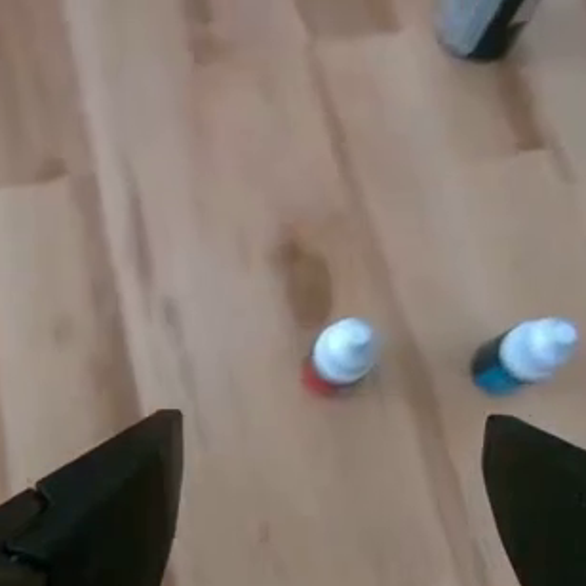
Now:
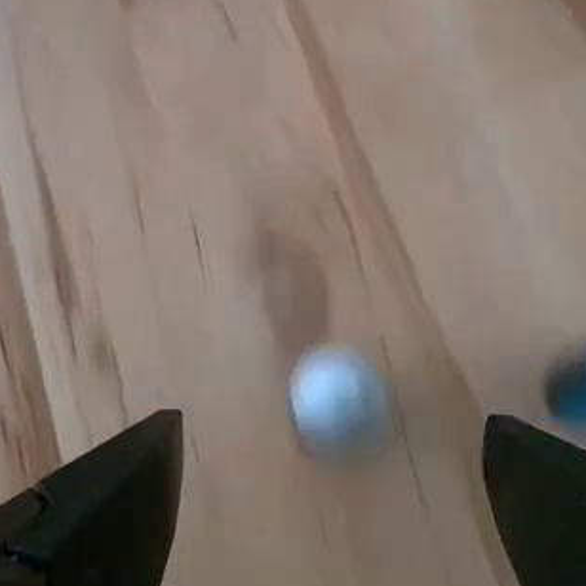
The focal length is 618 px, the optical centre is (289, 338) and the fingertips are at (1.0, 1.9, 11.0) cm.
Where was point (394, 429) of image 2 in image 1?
[370, 383]
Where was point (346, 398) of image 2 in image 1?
[338, 360]
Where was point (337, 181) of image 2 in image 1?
[341, 210]
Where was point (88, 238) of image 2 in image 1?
[164, 232]
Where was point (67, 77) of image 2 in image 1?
[151, 112]
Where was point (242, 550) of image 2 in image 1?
[262, 462]
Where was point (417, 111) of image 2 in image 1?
[400, 168]
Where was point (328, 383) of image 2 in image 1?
[327, 350]
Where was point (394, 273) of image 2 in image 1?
[377, 276]
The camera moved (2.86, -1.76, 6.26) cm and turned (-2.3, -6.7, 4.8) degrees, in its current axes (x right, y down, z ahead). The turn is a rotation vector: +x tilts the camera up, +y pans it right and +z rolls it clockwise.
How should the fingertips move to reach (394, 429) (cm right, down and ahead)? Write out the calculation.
Match in image 1: (370, 383)
Lens distortion: small
With the camera's turn undone = (370, 383) rotated by (2.3, 6.7, -4.8) degrees = (447, 349)
Disparity in y = 349 − 429 = -80 px
Pixels from centre = 349 − 338 = 11 px
Depth = (focal length × move down − pixels from centre × move ahead) / disparity = (618 × (-1.76) − 11 × 6.26) / (-80) = (-1087.68 − 68.86) / (-80) = -1156.54 / (-80) = 14.5 cm
Right of the camera = (x − centre x) × depth / focal length = (394 − 289) × 14.5 / 618 = 2.5 cm
Down from the camera = (y − centre y) × depth / focal length = (429 − 338) × 14.5 / 618 = 2.1 cm
Offset = (right, down, depth) − fingertips = (2.5, 2.1, 14.5) − (1.0, 1.9, 11.0) = (1.5, 0.2, 3.5) cm
Between the fingers? no
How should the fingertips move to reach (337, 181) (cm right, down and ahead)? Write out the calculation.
Match in image 1: (341, 210)
Lens distortion: small
With the camera's turn undone = (341, 210) rotated by (2.3, 6.7, -4.8) degrees = (403, 175)
Disparity in x = 403 − 337 = 66 px
Pixels from centre = 403 − 289 = 114 px
Depth = (focal length × move right − pixels from centre × move ahead) / disparity = (618 × 2.86 − 114 × 6.26) / 66 = (1767.48 − 713.64) / 66 = 1053.84 / 66 = 16.0 cm
Right of the camera = (x − centre x) × depth / focal length = (337 − 289) × 16.0 / 618 = 1.2 cm
Down from the camera = (y − centre y) × depth / focal length = (181 − 338) × 16.0 / 618 = -4.1 cm
Offset = (right, down, depth) − fingertips = (1.2, -4.1, 16.0) − (1.0, 1.9, 11.0) = (0.2, -6.0, 5.0) cm
Between the fingers? no
